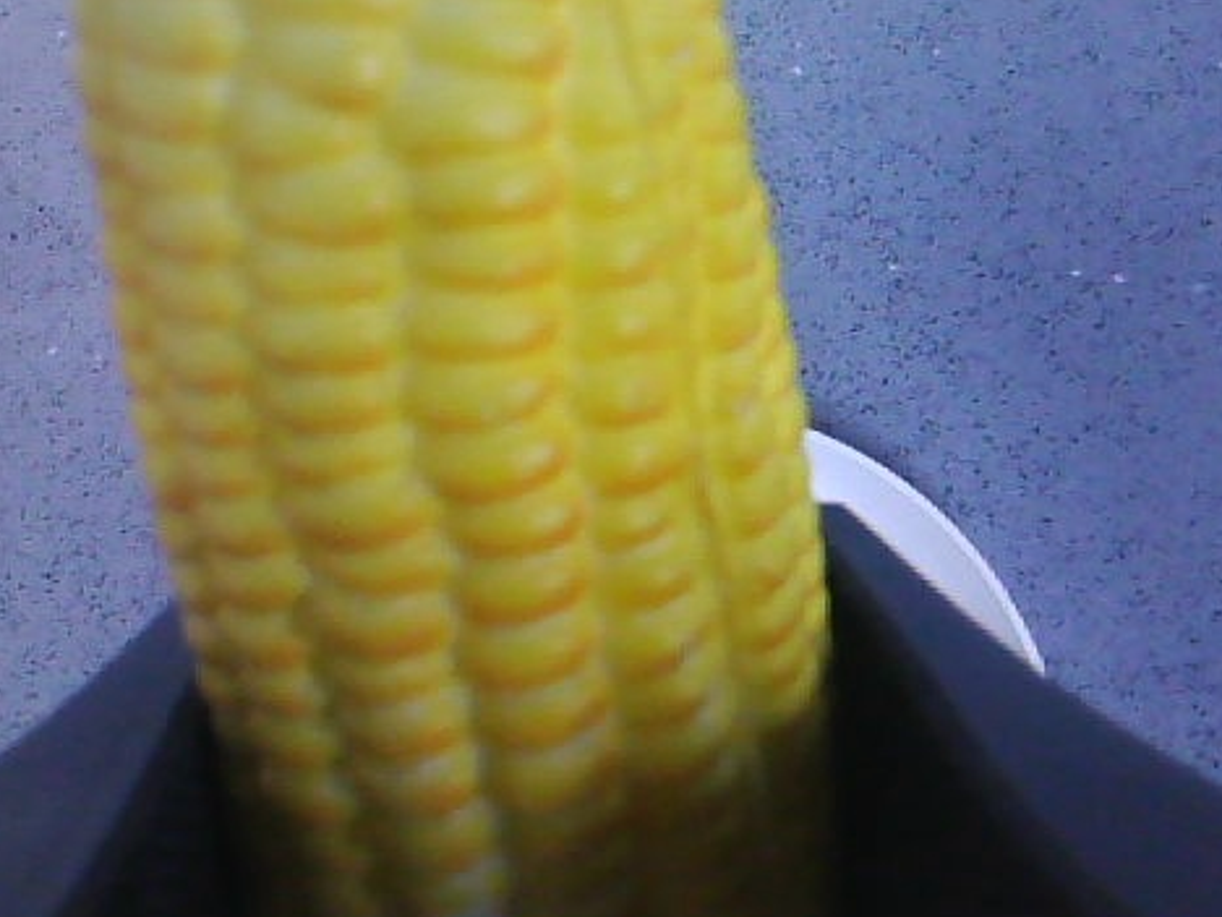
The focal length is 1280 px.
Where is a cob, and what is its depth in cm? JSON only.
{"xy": [455, 335], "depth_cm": 7.8}
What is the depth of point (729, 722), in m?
0.090
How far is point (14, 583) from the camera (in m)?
0.426
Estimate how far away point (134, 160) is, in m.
0.078
